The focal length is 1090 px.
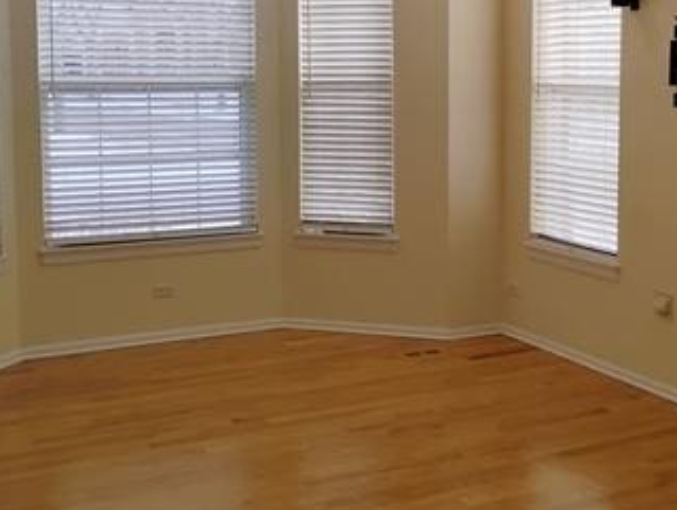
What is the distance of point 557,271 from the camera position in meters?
5.80

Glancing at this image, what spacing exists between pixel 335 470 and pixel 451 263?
2.12 m

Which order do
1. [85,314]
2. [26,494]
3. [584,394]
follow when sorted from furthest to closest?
[85,314] > [584,394] > [26,494]

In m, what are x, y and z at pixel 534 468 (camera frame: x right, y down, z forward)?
(0.76, 0.82, 4.23)

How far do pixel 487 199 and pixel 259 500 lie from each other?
269 centimetres

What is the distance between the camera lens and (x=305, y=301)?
21.3 feet

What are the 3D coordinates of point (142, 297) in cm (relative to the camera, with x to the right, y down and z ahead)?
(-107, 23, 623)

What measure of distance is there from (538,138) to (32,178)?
269 cm

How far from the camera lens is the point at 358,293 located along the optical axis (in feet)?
20.9

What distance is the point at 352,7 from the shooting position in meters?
6.10

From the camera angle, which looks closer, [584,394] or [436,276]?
[584,394]

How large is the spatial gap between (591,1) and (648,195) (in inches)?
42.3

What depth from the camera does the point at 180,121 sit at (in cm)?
616

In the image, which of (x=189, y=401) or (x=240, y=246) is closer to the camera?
(x=189, y=401)

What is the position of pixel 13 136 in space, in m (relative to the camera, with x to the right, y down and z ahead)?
(-1.66, -0.62, 5.81)

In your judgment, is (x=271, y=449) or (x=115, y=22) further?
(x=115, y=22)

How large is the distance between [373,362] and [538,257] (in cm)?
108

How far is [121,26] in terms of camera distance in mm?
5949

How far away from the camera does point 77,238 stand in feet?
19.9

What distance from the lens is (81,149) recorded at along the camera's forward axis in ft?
19.7

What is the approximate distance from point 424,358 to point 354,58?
173cm

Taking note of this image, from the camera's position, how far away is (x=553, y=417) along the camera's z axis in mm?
4826

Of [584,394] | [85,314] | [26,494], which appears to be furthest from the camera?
[85,314]
